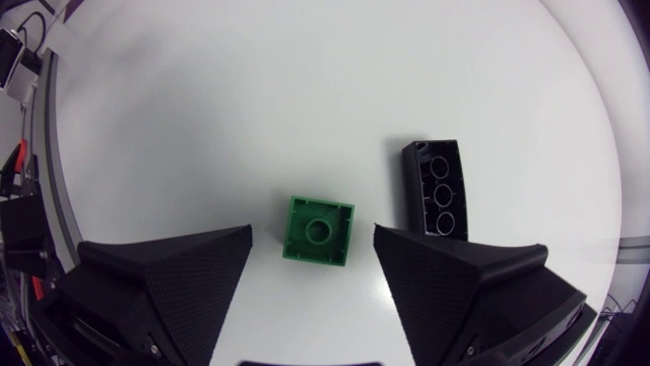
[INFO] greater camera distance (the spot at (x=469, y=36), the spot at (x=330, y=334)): the spot at (x=469, y=36)
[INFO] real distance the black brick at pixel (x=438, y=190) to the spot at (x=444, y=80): 9.2 cm
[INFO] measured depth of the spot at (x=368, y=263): 12.9 cm
